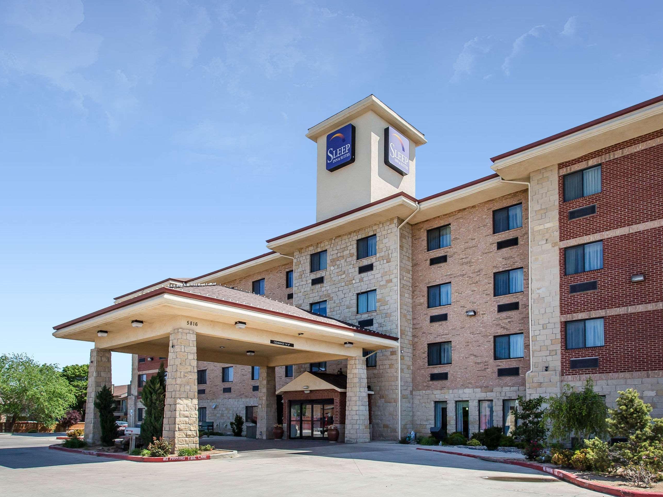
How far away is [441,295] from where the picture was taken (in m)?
30.3

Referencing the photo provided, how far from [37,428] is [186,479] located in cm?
3859

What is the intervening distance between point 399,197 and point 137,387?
33.0 metres

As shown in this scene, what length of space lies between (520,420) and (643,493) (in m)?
13.2

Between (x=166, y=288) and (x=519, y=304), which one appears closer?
(x=166, y=288)

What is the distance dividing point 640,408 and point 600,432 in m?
3.16

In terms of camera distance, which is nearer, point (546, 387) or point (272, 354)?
point (546, 387)

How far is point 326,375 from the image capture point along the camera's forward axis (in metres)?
31.3

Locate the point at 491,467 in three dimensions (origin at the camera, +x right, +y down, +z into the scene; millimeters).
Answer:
(4797, 6584, 18117)

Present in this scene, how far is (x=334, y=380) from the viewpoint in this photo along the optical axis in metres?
30.5

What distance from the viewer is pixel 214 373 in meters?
45.0

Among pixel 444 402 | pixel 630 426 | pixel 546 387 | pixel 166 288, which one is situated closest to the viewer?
pixel 630 426

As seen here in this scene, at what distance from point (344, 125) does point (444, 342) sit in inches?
573

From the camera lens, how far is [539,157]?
2474 cm

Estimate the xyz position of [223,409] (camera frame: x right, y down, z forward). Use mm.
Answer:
(-7545, 11301, 42891)

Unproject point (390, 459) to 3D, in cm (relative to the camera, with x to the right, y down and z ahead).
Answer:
(198, 708, 2033)

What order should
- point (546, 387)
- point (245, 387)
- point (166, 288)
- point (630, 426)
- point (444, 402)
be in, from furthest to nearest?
point (245, 387), point (444, 402), point (546, 387), point (166, 288), point (630, 426)

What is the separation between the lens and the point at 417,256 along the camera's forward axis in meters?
31.8

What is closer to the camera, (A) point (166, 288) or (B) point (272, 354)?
(A) point (166, 288)

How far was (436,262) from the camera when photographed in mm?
30718

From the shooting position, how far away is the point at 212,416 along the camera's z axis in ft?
144

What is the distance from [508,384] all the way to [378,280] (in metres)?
8.59

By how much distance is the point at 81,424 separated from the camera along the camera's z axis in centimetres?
4782
